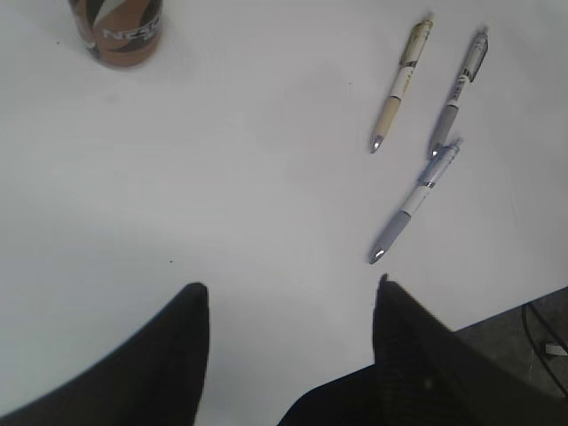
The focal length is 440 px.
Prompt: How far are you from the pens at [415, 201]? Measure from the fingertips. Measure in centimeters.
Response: About 30.6 cm.

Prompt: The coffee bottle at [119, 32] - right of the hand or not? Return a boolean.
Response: False

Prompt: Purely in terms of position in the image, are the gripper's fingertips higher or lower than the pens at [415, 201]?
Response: Lower.

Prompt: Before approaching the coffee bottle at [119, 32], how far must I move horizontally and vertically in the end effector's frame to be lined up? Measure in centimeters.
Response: 10.6 cm to the left / 7.1 cm up.

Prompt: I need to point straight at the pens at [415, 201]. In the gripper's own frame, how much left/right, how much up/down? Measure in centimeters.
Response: 11.7 cm to the right / 7.4 cm down.

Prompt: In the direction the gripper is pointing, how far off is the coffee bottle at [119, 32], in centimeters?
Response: About 19.0 cm.

